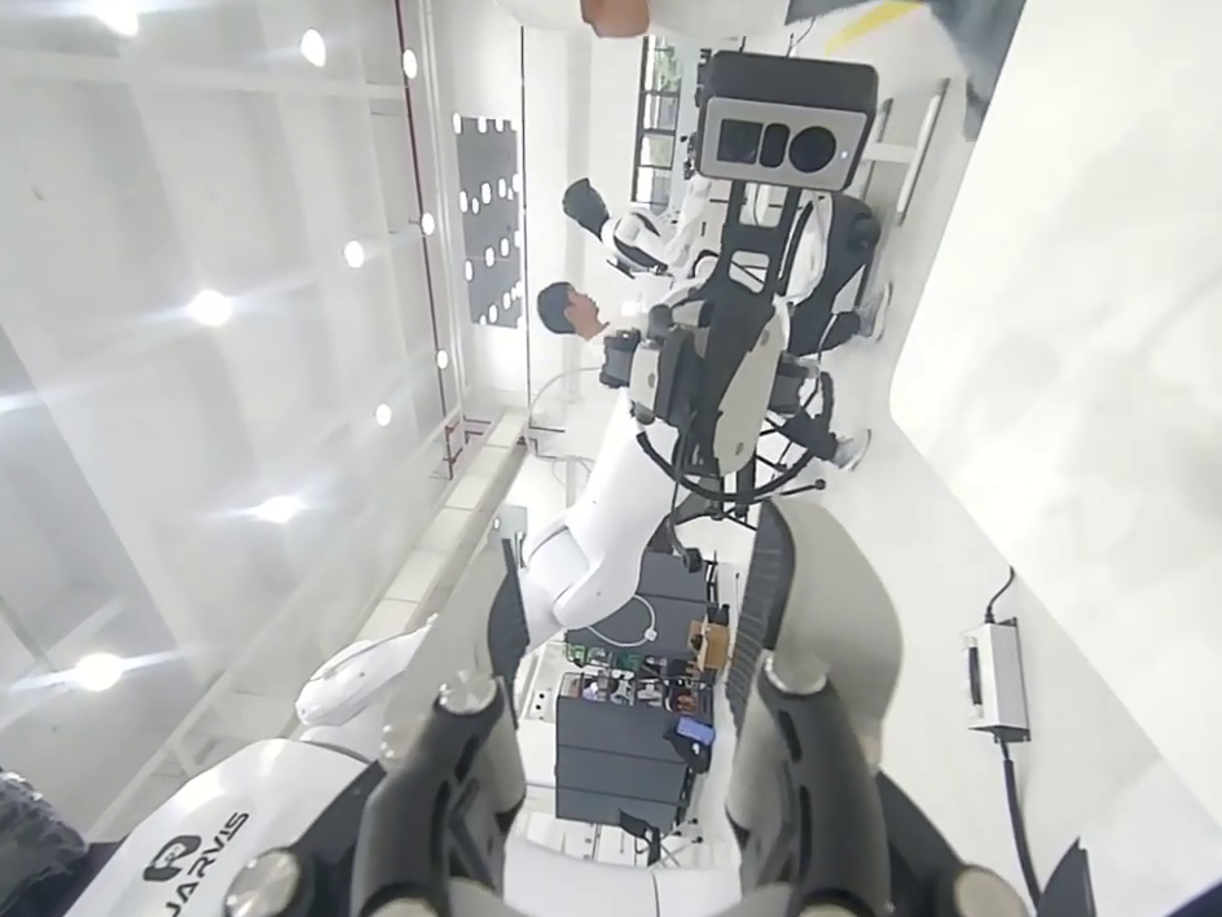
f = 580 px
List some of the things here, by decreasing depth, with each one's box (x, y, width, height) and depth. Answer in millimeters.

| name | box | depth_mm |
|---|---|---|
| dark gray cabinet | [555, 552, 154, 280] | 4830 |
| white power adapter | [964, 620, 66, 122] | 1348 |

